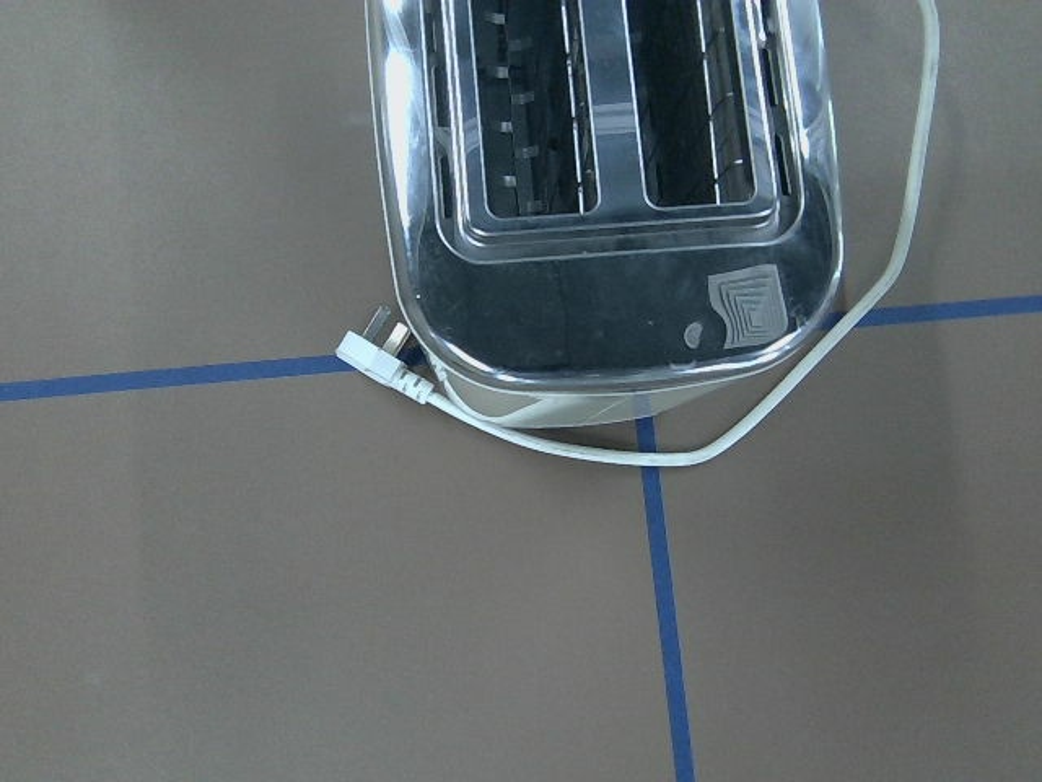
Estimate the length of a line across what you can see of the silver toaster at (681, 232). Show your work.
Real span ≈ 15.3 cm
Opposite edges: (386, 232), (842, 232)
Span in the image = 842 - 386 = 456 px
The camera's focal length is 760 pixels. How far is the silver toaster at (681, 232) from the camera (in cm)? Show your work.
Depth = focal length × real span / span in the image = 760 × 15.3 / 456 = 25.5 cm
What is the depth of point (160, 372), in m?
0.42
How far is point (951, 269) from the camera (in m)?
0.44
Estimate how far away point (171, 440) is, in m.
0.42
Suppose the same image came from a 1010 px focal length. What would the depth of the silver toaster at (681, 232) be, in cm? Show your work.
Depth = focal length × real span / span in the image = 1010 × 15.3 / 456 = 33.9 cm
